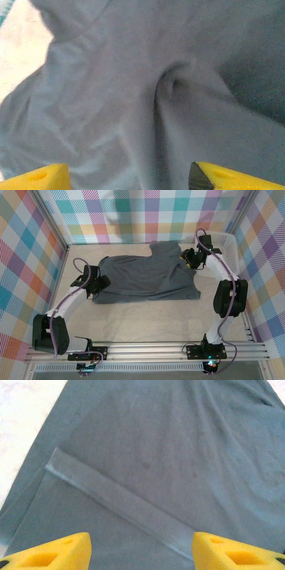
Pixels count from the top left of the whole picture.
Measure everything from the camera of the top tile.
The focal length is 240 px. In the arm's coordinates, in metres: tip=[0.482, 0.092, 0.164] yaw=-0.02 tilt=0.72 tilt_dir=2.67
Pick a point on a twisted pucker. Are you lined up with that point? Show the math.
Twisted pucker: at (175, 84)
Where the gripper would land if it went straight down: (235, 102)
Gap right in the picture ≈ -0.056 m
Gap up in the picture ≈ 0.011 m
Picture right, in the arm's axes = (cos(yaw), sin(yaw)) = (cos(-0.02), sin(-0.02)) = (1.000, -0.020)
Picture up, in the arm's axes = (-sin(yaw), cos(yaw)) = (0.020, 1.000)
Move = gap right * picture right + gap up * picture up = -0.056 * (1.000, -0.020) + 0.011 * (0.020, 1.000) = (-0.056, 0.012) m
Goal = tip + move = (0.482, 0.092) + (-0.056, 0.012) = (0.426, 0.104) m
Length of the move = sqrt((-0.056)^2 + 0.012^2) = 0.057 m
Lined up (within 0.02 m)? 0.057 >= 0.02, so no
